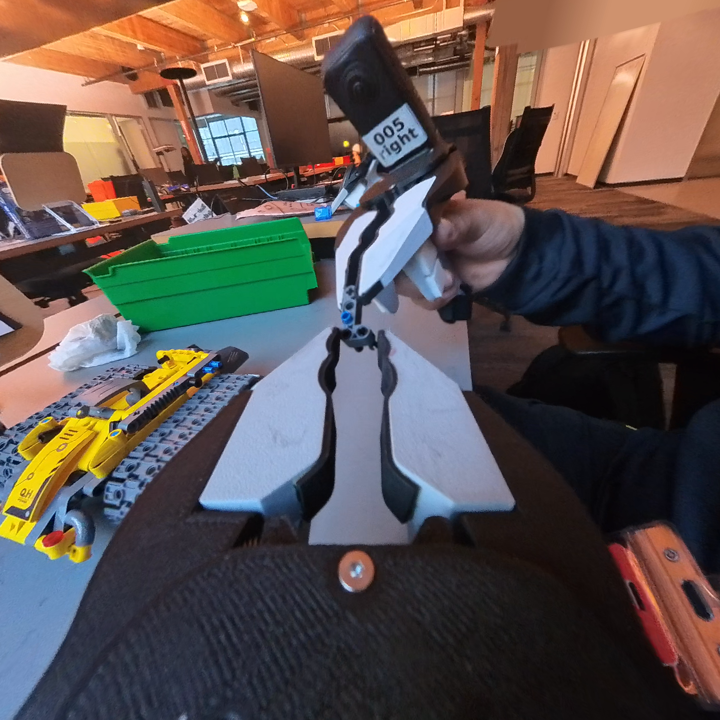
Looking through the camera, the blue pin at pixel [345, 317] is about 15 centimeters away.
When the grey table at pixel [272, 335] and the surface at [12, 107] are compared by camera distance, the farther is the surface at [12, 107].
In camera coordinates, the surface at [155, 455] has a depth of 18 centimeters.
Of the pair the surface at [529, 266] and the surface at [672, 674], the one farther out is the surface at [529, 266].
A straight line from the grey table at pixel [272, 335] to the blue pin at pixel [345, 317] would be 28 centimeters long.
